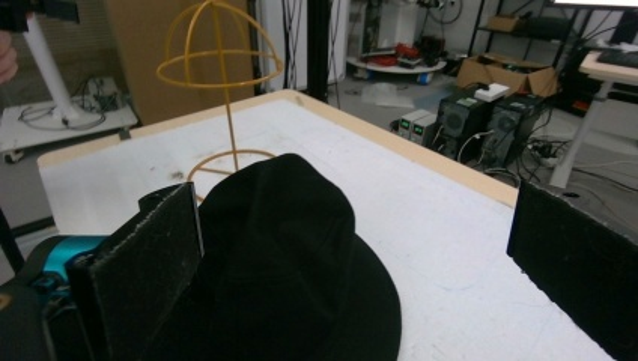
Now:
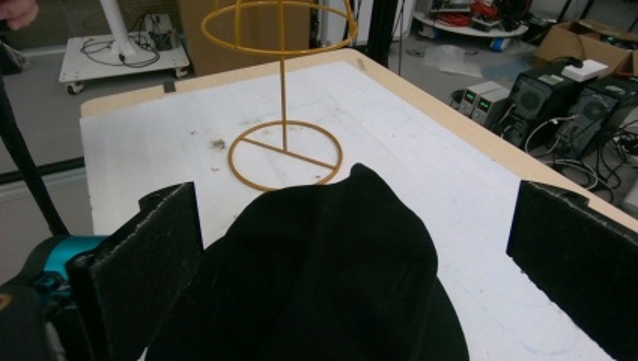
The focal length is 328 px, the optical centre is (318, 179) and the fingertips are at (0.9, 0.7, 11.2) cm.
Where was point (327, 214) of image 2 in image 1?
[262, 179]
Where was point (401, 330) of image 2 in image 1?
[329, 260]
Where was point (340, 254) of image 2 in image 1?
[279, 210]
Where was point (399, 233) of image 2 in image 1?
[322, 196]
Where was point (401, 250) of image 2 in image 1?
[324, 208]
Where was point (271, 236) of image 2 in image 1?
[228, 209]
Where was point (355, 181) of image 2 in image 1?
[284, 159]
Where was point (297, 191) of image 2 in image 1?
[243, 173]
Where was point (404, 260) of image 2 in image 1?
[328, 217]
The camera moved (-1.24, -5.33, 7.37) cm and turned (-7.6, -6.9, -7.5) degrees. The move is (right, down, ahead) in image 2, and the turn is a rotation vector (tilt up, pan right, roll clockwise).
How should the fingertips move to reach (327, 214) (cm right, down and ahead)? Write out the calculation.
Match in image 1: (262, 179)
Lens distortion: small
Corrected for the turn = (262, 179) rotated by (7.6, 6.9, 7.5) degrees = (305, 131)
Parallax in y = 131 - 214 = -83 px
Pixels from centre = 131 - 179 = -48 px
Depth = (focal length · move down - pixels from centre · move ahead) / parallax = (328 · (-5.33) - (-48) · 7.37) / (-83) = (-1748.24 - (-353.76)) / (-83) = -1394.48 / (-83) = 16.8 cm
Right of the camera = (x - centre x) · depth / focal length = (327 - 318) · 16.8 / 328 = 0.5 cm
Down from the camera = (y - centre y) · depth / focal length = (214 - 179) · 16.8 / 328 = 1.8 cm
Offset = (right, down, depth) - fingertips = (0.5, 1.8, 16.8) - (0.9, 0.7, 11.2) = (-0.4, 1.1, 5.6) cm
Is that point where the fingertips would close? no
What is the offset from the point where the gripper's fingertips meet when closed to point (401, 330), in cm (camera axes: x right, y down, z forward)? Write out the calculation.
Match in image 1: (329, 260)
Lens distortion: small
Corrected for the turn = (329, 260) rotated by (7.6, 6.9, 7.5) degrees = (360, 219)
Parallax in y = 219 - 330 = -111 px
Pixels from centre = 219 - 179 = 40 px
Depth = (focal length · move down - pixels from centre · move ahead) / parallax = (328 · (-5.33) - 40 · 7.37) / (-111) = (-1748.24 - 294.8) / (-111) = -2043.04 / (-111) = 18.4 cm
Right of the camera = (x - centre x) · depth / focal length = (401 - 318) · 18.4 / 328 = 4.7 cm
Down from the camera = (y - centre y) · depth / focal length = (330 - 179) · 18.4 / 328 = 8.5 cm
Offset = (right, down, depth) - fingertips = (4.7, 8.5, 18.4) - (0.9, 0.7, 11.2) = (3.8, 7.8, 7.2) cm
Is that point where the fingertips would close? no
